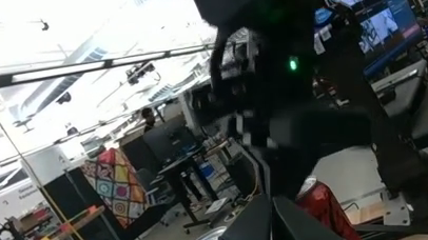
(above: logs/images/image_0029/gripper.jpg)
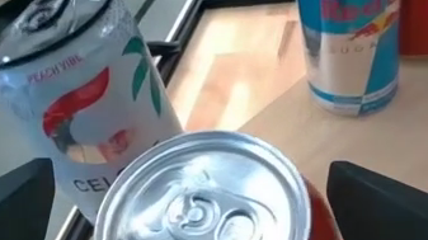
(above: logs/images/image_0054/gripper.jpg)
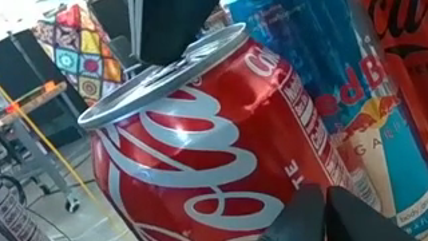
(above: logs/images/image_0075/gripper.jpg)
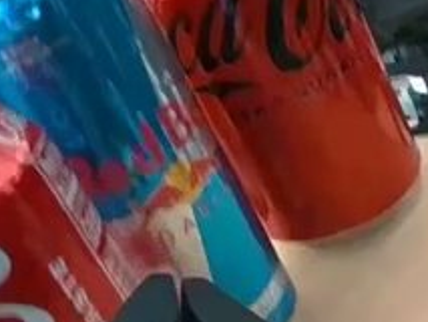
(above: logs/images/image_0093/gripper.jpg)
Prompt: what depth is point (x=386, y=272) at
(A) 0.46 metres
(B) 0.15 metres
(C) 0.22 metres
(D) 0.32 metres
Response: C

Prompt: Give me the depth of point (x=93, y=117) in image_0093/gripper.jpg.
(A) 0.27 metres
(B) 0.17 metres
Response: B

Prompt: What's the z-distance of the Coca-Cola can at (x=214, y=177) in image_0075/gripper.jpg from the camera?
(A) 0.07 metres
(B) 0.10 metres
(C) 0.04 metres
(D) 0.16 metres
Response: B

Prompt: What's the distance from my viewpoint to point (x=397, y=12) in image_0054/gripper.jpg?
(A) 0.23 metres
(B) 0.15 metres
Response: A

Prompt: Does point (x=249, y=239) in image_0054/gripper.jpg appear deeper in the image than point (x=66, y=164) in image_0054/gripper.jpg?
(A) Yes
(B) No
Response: B

